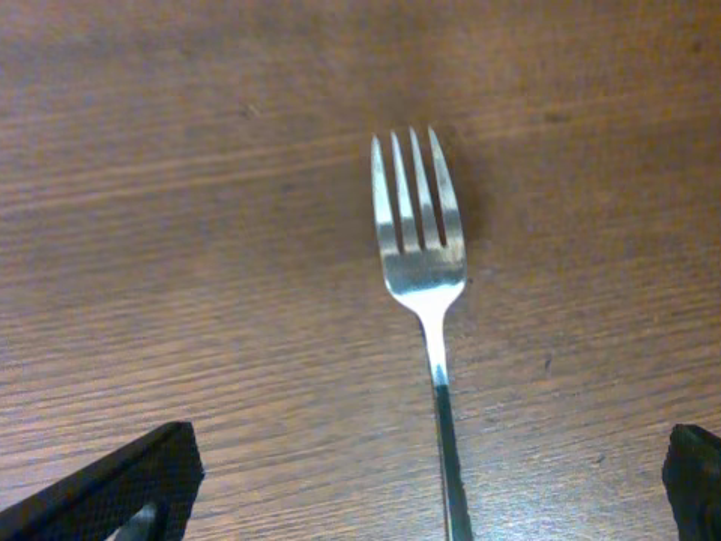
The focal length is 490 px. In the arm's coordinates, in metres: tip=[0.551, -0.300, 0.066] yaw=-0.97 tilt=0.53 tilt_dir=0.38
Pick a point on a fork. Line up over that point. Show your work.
Fork: at (425, 269)
Going straight down, the gripper lands at: (401, 393)
Gap right in the picture ~ 0.006 m
Gap up in the picture ~ 0.039 m
Picture right, in the arm's axes = (cos(yaw), sin(yaw)) = (cos(-0.97), sin(-0.97)) = (0.565, -0.825)
Picture up, in the arm's axes = (-sin(yaw), cos(yaw)) = (0.825, 0.565)
Move = gap right * picture right + gap up * picture up = 0.006 * (0.565, -0.825) + 0.039 * (0.825, 0.565) = (0.036, 0.017) m
Goal = tip + move = (0.551, -0.300) + (0.036, 0.017) = (0.587, -0.283) m
Length of the move = sqrt(0.036**2 + 0.017**2) = 0.040 m
Lined up before the move (within 0.02 m)? 0.040 >= 0.02, so no
